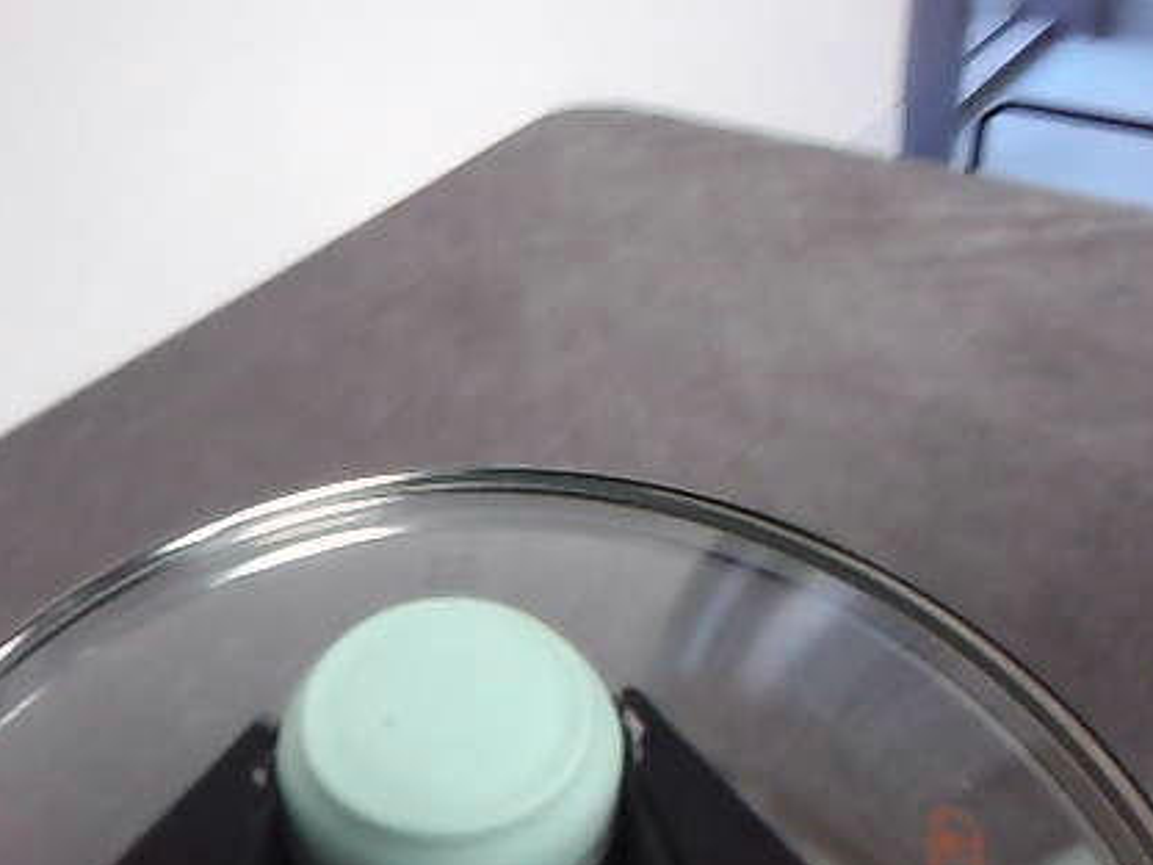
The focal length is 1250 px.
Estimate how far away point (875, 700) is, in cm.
16.1
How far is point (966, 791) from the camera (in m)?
0.153
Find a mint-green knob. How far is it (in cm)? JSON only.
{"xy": [452, 736], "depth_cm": 10.7}
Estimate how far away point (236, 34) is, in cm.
66.3
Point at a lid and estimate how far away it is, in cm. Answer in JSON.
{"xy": [913, 764], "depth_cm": 15.6}
